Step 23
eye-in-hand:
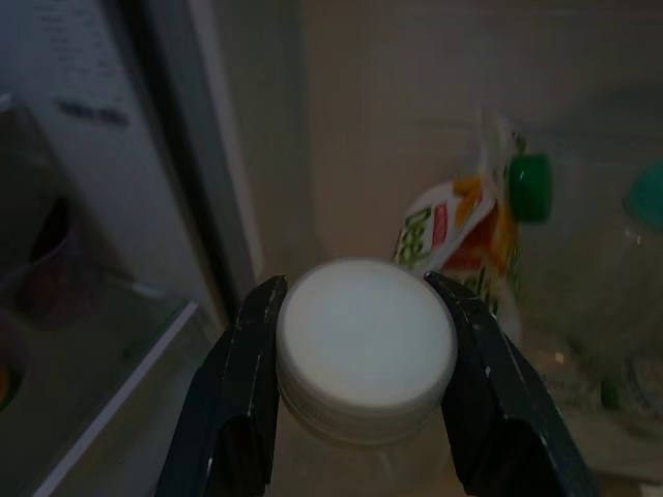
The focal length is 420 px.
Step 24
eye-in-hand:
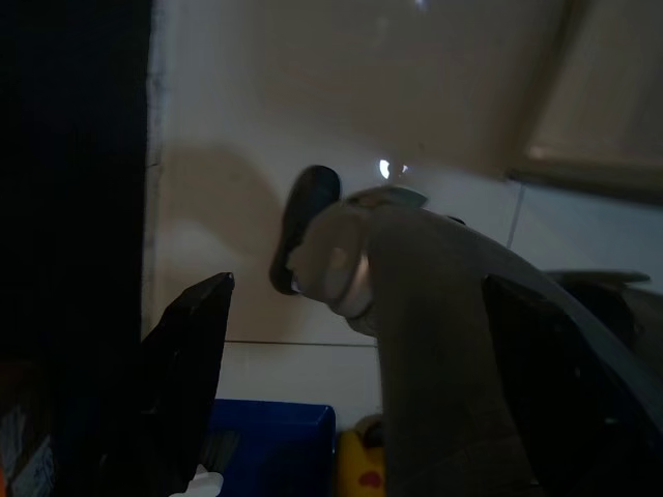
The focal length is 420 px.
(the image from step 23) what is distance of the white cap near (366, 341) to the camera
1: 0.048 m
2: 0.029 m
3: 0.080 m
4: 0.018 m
3
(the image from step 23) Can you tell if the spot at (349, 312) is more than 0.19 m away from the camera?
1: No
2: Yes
1
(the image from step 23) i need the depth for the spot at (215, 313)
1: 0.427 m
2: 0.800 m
1
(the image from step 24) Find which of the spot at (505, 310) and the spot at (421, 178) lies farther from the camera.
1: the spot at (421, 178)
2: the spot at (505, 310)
1
